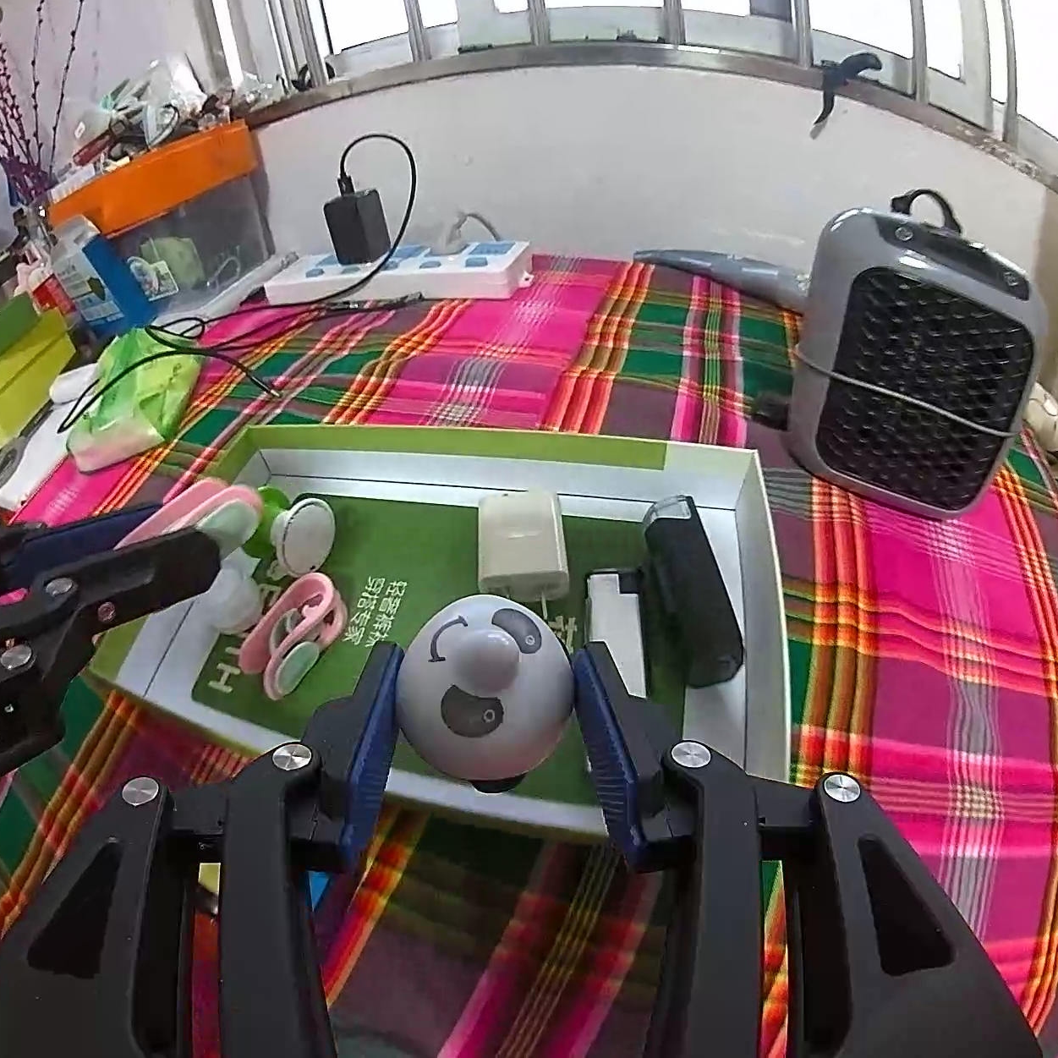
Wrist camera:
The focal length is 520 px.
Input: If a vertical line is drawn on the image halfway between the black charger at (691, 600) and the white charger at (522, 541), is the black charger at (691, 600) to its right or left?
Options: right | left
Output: right
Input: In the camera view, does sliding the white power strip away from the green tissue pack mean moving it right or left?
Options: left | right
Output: right
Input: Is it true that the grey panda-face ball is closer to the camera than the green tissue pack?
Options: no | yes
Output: yes
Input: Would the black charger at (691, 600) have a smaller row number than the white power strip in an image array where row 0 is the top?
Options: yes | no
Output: no
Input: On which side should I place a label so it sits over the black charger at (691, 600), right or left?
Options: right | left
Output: right
